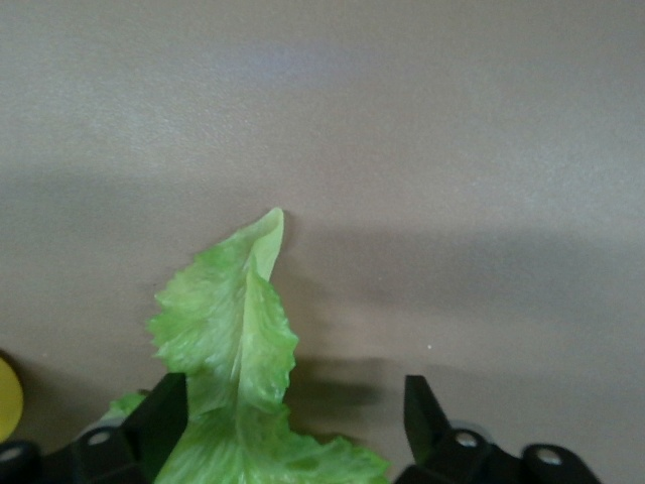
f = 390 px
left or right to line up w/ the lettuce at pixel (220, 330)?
left
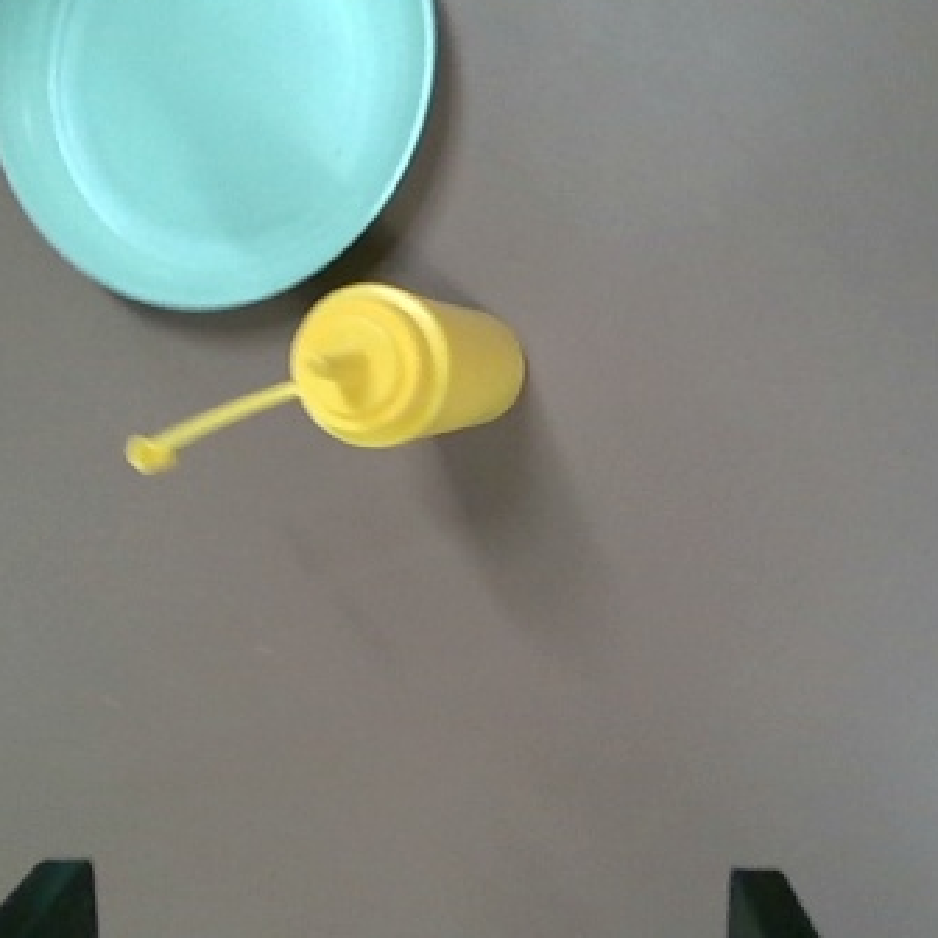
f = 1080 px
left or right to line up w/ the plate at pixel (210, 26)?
left
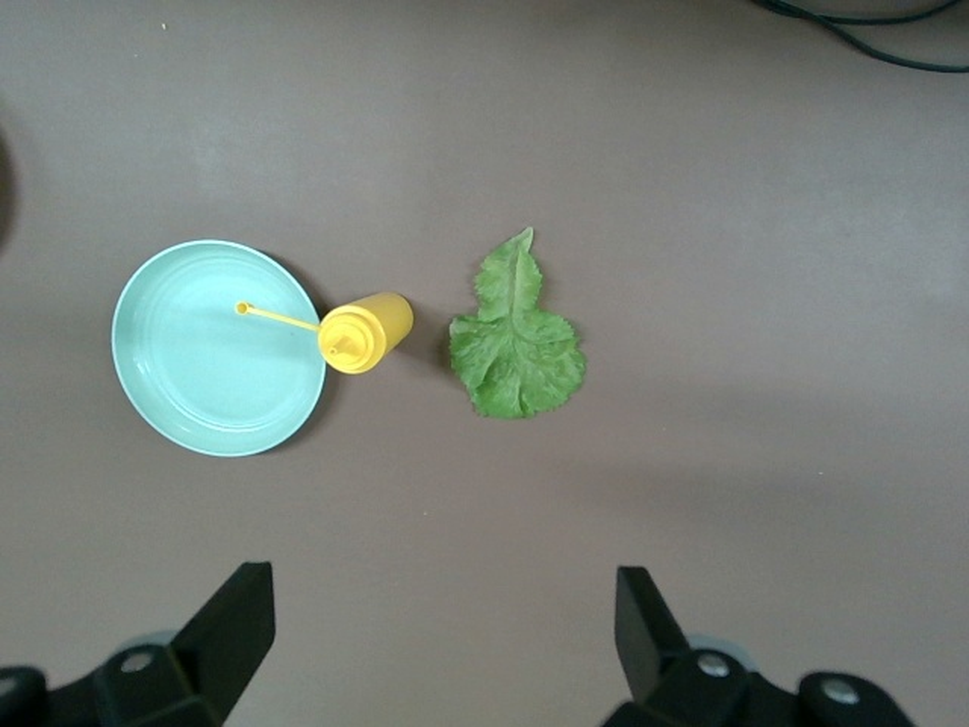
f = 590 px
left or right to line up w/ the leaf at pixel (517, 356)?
right
